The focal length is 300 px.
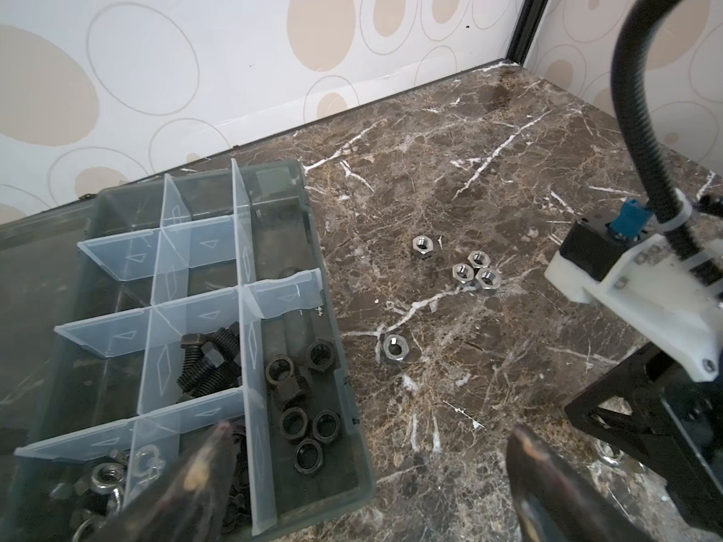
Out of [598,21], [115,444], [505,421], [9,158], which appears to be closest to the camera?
[115,444]

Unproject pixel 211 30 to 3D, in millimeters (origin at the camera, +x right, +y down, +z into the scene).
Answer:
(-177, -266, 361)

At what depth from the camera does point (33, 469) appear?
18.5 centimetres

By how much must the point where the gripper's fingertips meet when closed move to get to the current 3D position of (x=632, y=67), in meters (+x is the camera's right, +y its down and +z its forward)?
(0.090, -0.115, 0.005)

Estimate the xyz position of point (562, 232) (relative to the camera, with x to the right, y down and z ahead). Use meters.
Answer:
(0.234, -0.041, 0.345)

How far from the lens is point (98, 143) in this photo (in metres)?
0.374

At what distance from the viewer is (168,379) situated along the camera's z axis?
0.226 metres

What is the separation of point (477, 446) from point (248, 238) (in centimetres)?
26.2

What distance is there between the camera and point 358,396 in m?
0.248

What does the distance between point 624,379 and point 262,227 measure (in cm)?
33.0

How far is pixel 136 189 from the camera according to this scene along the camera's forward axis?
309 mm

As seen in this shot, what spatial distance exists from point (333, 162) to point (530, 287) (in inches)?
11.02

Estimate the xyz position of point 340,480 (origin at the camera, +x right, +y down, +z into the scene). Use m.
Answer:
(-0.014, 0.138, 0.215)

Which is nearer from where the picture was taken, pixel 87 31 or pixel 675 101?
pixel 87 31

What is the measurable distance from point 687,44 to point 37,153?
0.872 m

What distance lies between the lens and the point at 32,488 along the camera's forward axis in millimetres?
183

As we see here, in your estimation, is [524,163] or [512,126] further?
[512,126]

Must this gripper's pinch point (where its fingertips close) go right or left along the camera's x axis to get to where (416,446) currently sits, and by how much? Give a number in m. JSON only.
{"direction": "right", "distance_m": 0.039}

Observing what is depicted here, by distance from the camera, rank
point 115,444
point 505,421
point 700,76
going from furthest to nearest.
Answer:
point 700,76, point 505,421, point 115,444

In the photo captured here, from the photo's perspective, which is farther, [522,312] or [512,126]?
[512,126]

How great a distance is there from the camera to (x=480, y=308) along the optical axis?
0.962ft

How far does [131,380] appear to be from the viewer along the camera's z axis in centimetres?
25.3

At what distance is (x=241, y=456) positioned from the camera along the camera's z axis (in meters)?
0.218

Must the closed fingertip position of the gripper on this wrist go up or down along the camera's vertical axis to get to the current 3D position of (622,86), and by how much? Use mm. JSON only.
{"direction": "up", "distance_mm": 111}

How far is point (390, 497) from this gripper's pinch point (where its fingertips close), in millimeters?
153

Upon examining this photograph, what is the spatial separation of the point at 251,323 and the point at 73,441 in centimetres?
11.6

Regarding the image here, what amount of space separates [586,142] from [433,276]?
34.2cm
